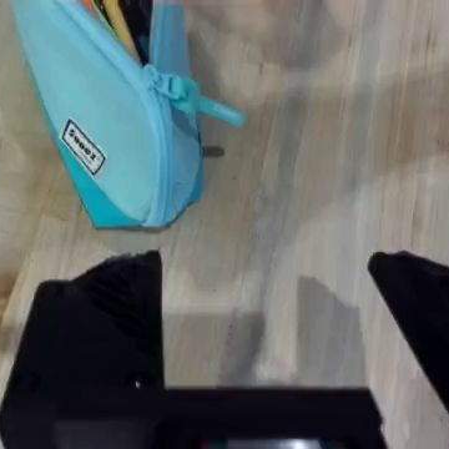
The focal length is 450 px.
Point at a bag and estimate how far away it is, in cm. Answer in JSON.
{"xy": [122, 105], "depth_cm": 23.5}
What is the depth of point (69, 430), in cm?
8.5
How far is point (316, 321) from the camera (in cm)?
29.3
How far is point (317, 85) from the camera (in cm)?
34.1
